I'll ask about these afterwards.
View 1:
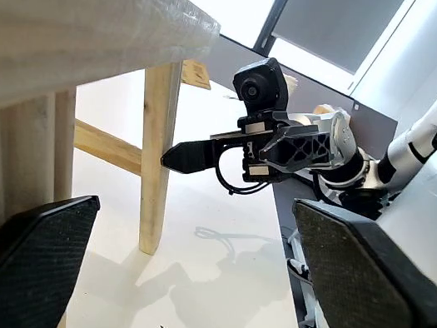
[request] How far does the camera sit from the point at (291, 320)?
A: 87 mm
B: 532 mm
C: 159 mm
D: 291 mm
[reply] D: 291 mm
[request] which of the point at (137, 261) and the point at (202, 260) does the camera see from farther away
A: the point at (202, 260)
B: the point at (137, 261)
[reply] A: the point at (202, 260)
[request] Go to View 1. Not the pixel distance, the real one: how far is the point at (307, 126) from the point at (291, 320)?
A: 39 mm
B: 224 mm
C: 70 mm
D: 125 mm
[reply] B: 224 mm
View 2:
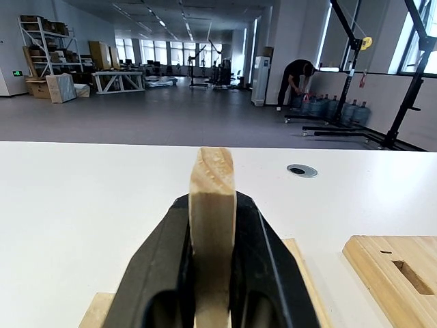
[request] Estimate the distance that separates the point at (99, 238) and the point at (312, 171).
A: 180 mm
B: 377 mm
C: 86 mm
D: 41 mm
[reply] B: 377 mm
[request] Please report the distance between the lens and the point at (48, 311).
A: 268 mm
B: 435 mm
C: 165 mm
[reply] C: 165 mm
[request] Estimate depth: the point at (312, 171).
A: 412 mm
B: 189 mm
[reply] A: 412 mm
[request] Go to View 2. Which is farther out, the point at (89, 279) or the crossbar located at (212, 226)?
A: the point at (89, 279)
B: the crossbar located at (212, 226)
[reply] A: the point at (89, 279)
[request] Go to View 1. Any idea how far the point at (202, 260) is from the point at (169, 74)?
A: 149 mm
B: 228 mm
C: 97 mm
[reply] B: 228 mm
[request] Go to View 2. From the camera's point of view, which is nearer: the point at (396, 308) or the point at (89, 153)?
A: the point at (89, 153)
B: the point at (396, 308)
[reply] B: the point at (396, 308)
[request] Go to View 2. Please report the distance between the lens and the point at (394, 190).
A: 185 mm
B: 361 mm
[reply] B: 361 mm
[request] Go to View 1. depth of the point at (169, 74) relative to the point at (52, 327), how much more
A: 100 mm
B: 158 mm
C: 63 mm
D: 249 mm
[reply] A: 100 mm
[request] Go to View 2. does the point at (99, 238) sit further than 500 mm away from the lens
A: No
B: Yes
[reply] A: No
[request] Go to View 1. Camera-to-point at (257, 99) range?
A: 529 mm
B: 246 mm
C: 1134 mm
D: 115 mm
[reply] B: 246 mm
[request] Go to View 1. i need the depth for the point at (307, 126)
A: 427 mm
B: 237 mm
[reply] B: 237 mm
